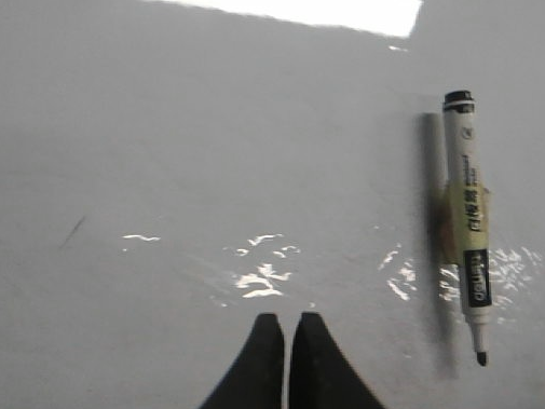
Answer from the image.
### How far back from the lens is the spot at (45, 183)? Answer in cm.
22.2 cm

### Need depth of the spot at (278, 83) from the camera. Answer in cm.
25.1 cm

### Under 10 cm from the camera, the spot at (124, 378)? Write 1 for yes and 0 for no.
0

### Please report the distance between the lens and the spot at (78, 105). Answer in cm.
22.5 cm

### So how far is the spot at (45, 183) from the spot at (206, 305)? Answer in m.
0.084 m

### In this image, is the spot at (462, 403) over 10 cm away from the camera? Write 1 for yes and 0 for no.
1

